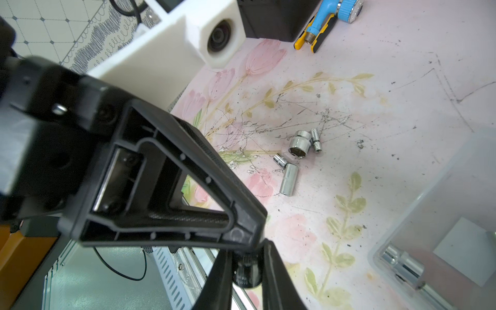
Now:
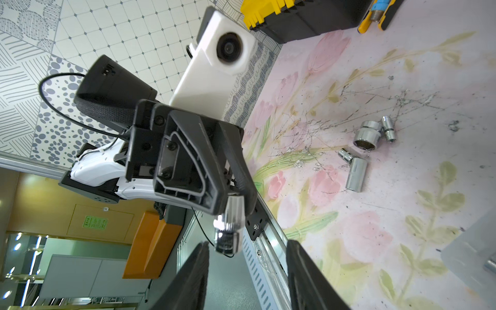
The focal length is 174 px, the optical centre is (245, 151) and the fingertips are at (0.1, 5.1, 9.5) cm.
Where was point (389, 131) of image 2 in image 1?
[317, 142]
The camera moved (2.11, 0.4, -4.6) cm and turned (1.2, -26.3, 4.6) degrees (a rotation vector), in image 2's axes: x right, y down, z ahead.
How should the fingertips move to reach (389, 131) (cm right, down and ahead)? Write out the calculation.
Match in image 1: (317, 142)
Lens distortion: small
Corrected for the turn = (317, 142) rotated by (-1.2, 26.3, -4.6) degrees = (442, 131)
Shift in x = 442 - 389 = 53 px
Pixels from centre = 442 - 245 = 197 px
Depth = (focal length * move right - pixels from centre * move ahead) / shift = (174 * 2.11 - 197 * (-4.6)) / 53 = (367.14 - (-906.2)) / 53 = 1273.34 / 53 = 24.0 cm
Right of the camera: about 20.0 cm
Down from the camera: about -2.6 cm
Offset = (right, down, depth) - fingertips = (20.0, -2.6, 24.0) - (0.1, 5.1, 9.5) = (19.9, -7.7, 14.5) cm
Between the fingers? no
